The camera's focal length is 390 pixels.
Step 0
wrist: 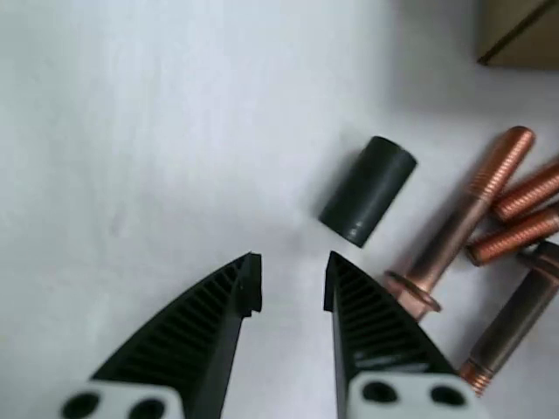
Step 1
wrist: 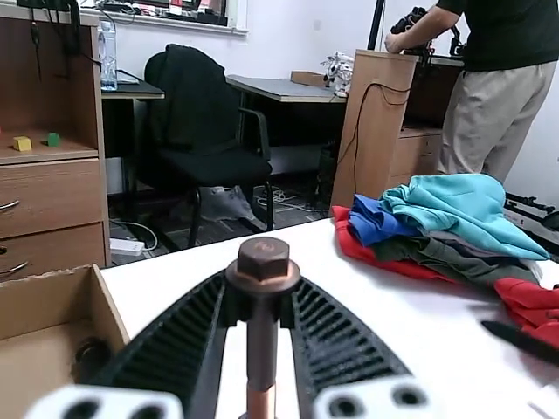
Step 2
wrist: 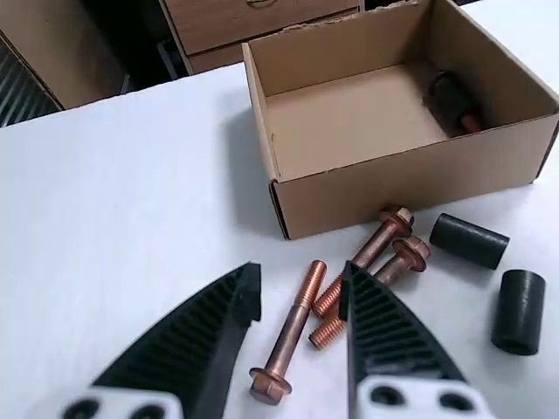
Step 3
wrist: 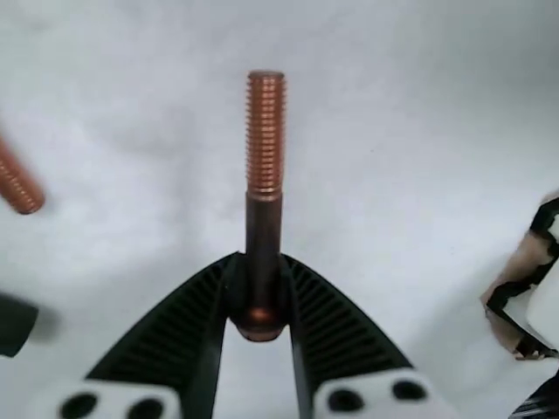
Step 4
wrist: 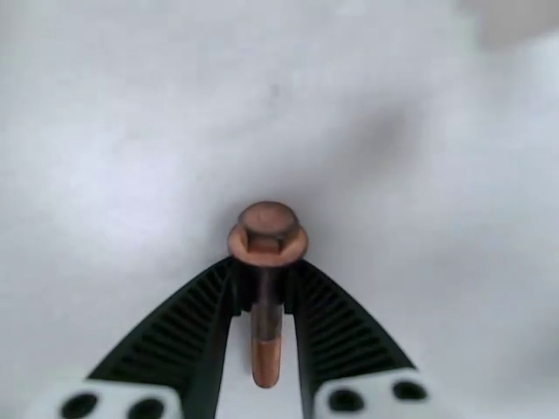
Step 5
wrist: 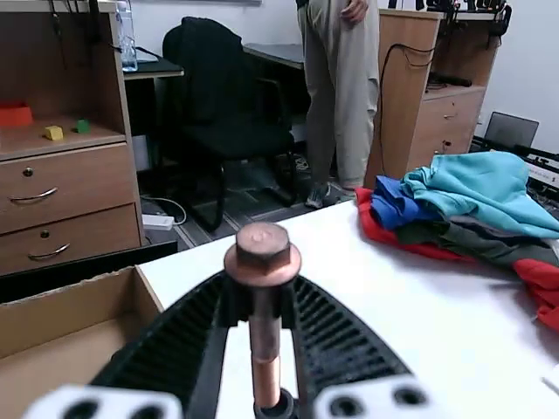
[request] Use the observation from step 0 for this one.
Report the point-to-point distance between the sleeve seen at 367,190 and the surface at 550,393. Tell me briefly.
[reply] Just about 9.7 centimetres.
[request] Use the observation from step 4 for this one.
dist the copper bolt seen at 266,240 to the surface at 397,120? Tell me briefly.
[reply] About 5.3 centimetres.
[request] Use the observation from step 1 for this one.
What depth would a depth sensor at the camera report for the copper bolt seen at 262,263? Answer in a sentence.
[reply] It's roughly 11.7 centimetres from the lens.
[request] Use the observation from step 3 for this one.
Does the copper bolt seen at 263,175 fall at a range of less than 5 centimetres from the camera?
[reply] no
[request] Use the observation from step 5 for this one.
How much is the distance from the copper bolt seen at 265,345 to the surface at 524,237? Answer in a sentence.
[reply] The distance is about 44.2 centimetres.
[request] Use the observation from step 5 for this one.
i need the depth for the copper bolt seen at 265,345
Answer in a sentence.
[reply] It's 11.9 centimetres away.
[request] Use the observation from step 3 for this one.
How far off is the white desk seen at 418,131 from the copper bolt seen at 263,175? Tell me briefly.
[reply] approx 9.2 centimetres
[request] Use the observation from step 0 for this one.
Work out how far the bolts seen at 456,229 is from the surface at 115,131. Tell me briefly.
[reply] About 12.9 centimetres apart.
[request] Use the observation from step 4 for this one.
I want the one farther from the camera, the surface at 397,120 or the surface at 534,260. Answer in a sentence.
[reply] The more distant is the surface at 534,260.
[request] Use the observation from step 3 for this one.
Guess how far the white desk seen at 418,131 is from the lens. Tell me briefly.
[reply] Estimated at 16.6 centimetres.
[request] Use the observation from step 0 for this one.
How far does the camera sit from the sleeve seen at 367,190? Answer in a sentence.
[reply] That's 12.8 centimetres.
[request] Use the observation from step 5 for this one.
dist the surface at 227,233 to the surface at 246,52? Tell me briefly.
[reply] About 108.6 centimetres apart.
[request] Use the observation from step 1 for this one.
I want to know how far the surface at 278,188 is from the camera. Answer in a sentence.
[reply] The camera is 300.0 centimetres from the surface at 278,188.
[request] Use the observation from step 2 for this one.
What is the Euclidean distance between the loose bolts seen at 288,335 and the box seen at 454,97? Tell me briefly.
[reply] Around 19.5 centimetres, point to point.
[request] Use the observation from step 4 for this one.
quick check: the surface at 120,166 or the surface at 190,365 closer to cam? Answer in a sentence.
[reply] The closer one is the surface at 190,365.
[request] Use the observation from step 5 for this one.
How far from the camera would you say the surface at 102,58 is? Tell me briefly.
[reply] About 108.5 centimetres from the camera.
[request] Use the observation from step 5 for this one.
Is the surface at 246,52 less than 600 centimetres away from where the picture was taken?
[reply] yes
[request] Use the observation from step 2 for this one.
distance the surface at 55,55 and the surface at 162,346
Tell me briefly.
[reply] Roughly 122.3 centimetres.
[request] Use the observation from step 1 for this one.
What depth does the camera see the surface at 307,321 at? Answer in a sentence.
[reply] The camera is 10.5 centimetres from the surface at 307,321.
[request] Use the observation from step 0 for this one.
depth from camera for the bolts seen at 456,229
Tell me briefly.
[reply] Roughly 13.2 centimetres.
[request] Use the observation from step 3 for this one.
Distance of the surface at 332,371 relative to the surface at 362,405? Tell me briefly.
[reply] About 1.1 centimetres, straight-line.
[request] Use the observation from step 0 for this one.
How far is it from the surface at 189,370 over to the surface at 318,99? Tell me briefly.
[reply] Looks like 10.5 centimetres.
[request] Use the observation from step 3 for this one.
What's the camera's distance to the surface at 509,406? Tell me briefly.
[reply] About 30.8 centimetres from the camera.
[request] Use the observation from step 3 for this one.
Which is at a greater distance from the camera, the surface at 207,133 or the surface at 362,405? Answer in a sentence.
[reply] The surface at 207,133 is farther.
